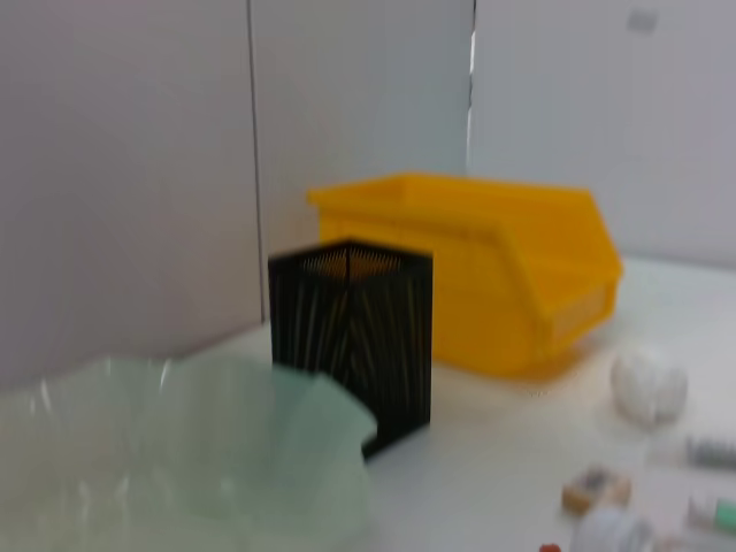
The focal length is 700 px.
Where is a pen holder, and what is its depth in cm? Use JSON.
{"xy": [351, 301], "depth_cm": 37.9}
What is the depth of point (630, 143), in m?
0.83
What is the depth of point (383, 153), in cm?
75.7
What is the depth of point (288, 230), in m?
0.65
